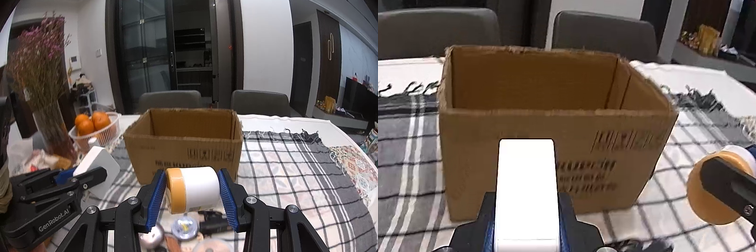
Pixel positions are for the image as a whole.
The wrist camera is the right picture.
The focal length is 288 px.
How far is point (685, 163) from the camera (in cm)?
43.5
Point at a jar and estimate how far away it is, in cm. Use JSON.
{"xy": [706, 206], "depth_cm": 13.0}
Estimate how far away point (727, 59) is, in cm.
238.8
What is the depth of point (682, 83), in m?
0.722
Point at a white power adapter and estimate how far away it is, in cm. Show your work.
Location: (527, 198)
Edges: (493, 224), (559, 224)
Apparent size = 559 - 493 = 66 px
Actual size: about 2.2 cm
Distance from the camera = focal length * actual size / apparent size = 288 * 2.2 / 66 = 9.6 cm
